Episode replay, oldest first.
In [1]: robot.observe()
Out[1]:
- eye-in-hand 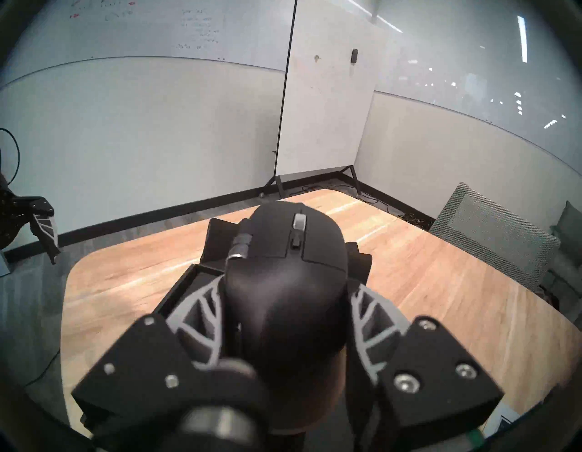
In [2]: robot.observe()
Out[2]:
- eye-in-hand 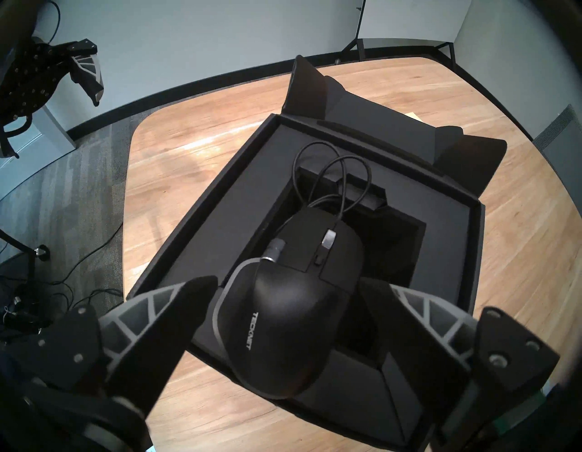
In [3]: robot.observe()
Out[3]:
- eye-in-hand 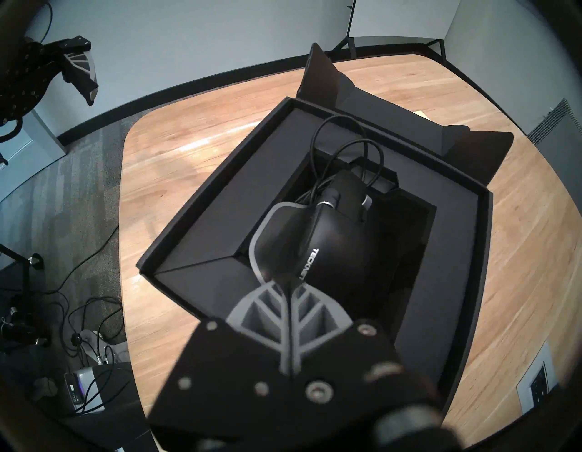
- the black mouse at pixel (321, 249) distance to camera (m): 0.13
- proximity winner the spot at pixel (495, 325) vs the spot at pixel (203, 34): spot at pixel (495, 325)
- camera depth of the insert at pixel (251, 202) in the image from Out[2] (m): 0.18
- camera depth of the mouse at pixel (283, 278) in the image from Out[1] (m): 0.09
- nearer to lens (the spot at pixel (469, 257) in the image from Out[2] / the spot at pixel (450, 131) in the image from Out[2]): spot at pixel (469, 257) in the image from Out[2]
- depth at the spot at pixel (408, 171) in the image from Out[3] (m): 0.19
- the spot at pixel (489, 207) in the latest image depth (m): 0.17
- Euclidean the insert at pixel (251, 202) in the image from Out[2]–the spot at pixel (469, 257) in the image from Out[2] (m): 0.19
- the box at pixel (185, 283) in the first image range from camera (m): 0.25
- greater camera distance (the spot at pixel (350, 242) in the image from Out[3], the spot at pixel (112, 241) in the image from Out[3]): spot at pixel (112, 241) in the image from Out[3]
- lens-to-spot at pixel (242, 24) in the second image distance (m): 1.31
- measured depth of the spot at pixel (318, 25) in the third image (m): 1.52
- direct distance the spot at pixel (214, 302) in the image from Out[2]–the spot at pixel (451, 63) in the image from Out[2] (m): 2.87
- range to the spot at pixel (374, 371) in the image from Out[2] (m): 0.13
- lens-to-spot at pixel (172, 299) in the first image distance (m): 0.23
